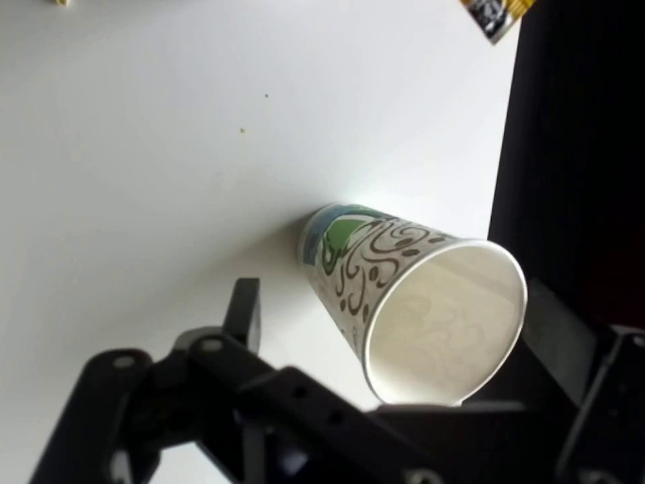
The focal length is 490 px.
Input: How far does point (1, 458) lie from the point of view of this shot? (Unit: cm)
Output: 27.4 cm.
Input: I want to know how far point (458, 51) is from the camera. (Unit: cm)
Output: 30.6 cm.
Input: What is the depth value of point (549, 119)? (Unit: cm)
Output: 67.1 cm.
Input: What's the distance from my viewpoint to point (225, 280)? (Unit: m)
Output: 0.296 m.
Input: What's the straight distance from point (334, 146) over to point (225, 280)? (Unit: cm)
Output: 10.4 cm.
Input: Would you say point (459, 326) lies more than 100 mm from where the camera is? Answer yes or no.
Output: Yes.
